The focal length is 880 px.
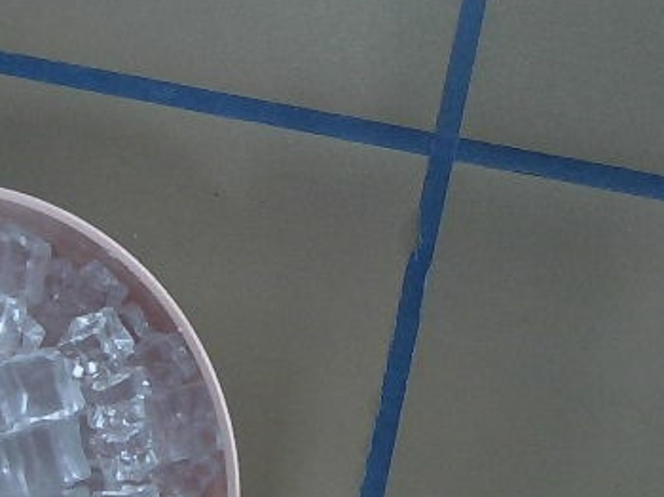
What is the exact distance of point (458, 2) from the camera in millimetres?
372

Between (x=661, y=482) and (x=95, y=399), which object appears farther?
(x=661, y=482)

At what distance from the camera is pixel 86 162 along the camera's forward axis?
14.77 inches

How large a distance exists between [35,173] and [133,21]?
78 millimetres

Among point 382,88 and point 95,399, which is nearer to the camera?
point 95,399

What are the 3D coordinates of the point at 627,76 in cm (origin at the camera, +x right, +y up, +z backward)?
(12.2, 7.1, -36.6)

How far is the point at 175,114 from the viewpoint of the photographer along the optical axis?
37.4 cm

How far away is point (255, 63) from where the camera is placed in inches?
14.73

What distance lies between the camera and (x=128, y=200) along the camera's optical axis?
373 mm

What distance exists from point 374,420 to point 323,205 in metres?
0.092

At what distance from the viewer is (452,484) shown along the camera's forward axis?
1.172ft

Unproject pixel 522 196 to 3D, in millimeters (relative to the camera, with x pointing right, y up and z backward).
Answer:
(79, 22, -364)

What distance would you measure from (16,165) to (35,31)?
59mm

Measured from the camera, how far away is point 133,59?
0.377 meters

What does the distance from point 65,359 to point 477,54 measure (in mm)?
206

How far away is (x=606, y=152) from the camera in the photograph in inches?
14.34

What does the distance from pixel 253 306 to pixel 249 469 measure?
0.068m

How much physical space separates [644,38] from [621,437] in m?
0.164

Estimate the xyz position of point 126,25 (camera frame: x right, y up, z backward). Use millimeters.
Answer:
(-88, 96, -379)

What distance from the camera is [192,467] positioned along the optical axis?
1.006ft

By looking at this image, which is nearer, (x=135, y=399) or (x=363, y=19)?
(x=135, y=399)
